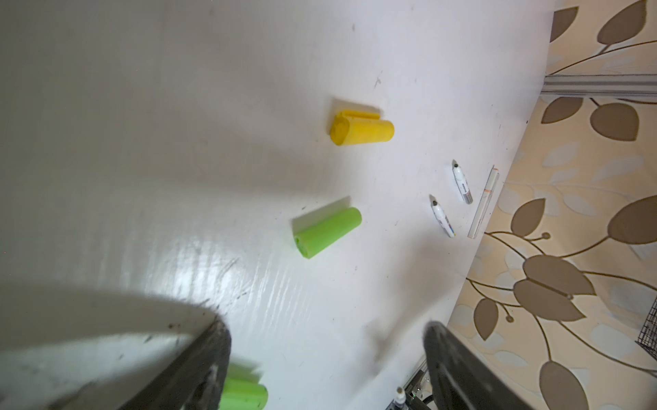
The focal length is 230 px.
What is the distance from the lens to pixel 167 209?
6.9 centimetres

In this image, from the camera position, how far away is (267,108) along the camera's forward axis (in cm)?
8.1

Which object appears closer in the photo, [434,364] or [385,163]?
[434,364]

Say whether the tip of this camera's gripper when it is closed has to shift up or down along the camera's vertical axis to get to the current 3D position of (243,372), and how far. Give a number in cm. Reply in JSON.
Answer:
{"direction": "down", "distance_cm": 2.8}

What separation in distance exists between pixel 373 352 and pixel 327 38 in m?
0.273

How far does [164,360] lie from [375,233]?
13.2 centimetres

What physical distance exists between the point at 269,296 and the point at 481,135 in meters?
0.327

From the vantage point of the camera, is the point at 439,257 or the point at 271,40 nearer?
the point at 271,40

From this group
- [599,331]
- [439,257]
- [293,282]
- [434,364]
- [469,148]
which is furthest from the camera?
[599,331]

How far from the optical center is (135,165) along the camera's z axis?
6.0 cm

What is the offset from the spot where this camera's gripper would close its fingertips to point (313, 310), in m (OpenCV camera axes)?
(-0.008, 0.011, 0.048)

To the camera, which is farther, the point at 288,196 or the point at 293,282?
the point at 293,282

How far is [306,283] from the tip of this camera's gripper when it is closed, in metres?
0.037

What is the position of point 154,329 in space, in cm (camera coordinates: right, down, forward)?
(-5.8, 3.9, 7.7)

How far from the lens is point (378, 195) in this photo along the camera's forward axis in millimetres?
155

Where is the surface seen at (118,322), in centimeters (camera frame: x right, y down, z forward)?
(-6.3, 3.3, 6.9)

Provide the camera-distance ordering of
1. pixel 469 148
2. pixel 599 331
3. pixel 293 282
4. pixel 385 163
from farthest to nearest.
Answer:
pixel 599 331
pixel 469 148
pixel 385 163
pixel 293 282

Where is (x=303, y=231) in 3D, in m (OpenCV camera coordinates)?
(-0.012, 0.012, 0.112)

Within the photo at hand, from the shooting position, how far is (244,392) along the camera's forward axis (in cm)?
10.8

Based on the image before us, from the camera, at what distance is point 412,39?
130 mm

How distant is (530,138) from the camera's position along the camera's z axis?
2.108 feet

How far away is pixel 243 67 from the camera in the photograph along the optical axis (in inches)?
2.81

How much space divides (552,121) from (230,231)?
86.3cm

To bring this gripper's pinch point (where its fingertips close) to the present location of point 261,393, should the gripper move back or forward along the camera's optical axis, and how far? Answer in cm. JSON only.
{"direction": "forward", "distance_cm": 2.2}

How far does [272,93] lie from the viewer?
0.081 meters

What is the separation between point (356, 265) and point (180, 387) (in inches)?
4.62
